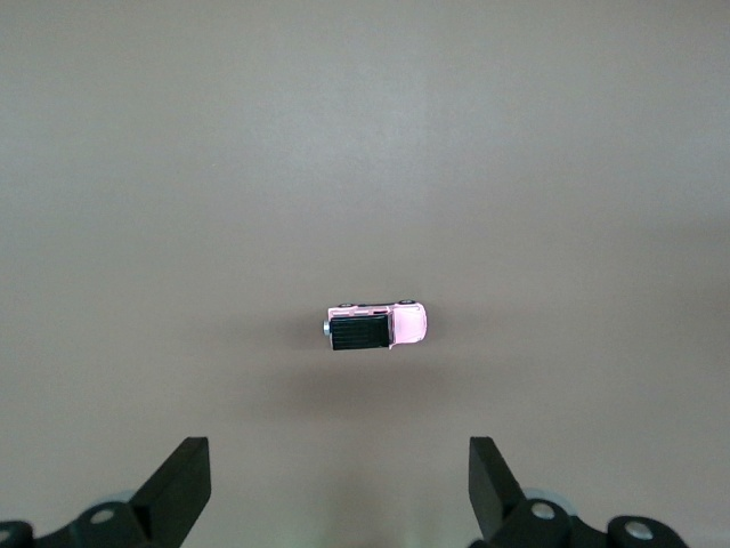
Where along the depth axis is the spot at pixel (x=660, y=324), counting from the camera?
The camera is separated from the spot at pixel (x=660, y=324) by 23.1 inches.
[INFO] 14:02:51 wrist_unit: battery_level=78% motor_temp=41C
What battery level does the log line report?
The log line reports a battery level of 78%.
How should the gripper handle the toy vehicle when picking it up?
It should close gently on the two long sides of the body and lift the toy straight up.
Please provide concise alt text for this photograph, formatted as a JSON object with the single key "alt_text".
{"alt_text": "A small toy vehicle on a plain, pale surface, with two dark gripper fingers at the lower edge."}
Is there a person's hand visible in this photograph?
No, there is not.
